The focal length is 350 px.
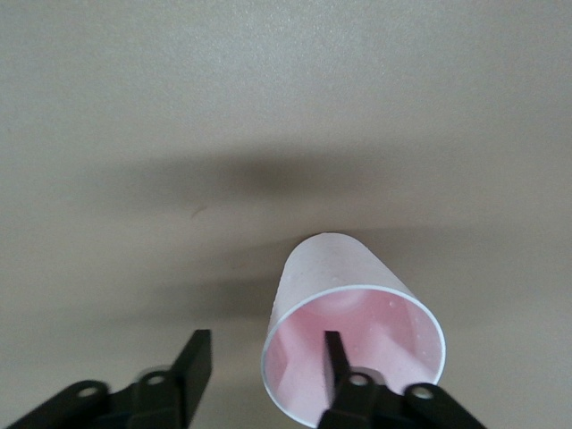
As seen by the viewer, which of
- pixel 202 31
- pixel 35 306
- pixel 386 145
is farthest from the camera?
pixel 35 306

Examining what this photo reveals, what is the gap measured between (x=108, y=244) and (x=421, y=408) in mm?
185

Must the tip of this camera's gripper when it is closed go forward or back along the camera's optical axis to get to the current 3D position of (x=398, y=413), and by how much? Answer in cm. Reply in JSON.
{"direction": "back", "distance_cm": 5.9}

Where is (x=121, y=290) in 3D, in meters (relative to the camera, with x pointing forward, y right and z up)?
(0.216, -0.104, -0.045)

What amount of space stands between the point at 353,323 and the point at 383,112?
0.393 feet

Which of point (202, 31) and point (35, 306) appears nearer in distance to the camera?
point (202, 31)

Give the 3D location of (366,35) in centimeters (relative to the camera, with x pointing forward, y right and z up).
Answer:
(17.5, 4.0, 9.3)

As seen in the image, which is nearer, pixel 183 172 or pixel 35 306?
pixel 183 172

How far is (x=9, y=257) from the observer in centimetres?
20.6

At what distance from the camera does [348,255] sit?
0.163 m

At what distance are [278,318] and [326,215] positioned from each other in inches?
3.40

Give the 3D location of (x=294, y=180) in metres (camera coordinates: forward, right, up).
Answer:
(0.198, 0.003, 0.022)

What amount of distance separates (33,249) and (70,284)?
1.15 inches

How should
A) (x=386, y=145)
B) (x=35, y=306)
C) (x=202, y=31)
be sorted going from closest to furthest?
(x=202, y=31) → (x=386, y=145) → (x=35, y=306)

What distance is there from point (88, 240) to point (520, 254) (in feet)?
0.873

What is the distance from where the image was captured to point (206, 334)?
155 millimetres

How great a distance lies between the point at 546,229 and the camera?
0.697ft

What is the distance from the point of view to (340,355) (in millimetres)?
134

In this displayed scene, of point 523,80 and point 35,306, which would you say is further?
point 35,306

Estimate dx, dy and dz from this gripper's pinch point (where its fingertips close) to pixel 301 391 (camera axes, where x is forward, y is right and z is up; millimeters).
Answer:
(-17, 16, -12)

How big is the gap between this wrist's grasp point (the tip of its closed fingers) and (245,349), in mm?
75

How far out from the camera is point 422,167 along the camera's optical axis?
0.649 ft

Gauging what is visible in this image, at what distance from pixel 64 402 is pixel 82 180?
130mm

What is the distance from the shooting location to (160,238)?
20.6 centimetres

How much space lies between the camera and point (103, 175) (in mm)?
193

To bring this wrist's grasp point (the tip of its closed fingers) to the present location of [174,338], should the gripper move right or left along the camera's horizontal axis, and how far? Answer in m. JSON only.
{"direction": "left", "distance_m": 0.065}

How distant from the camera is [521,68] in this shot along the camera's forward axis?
0.600 feet
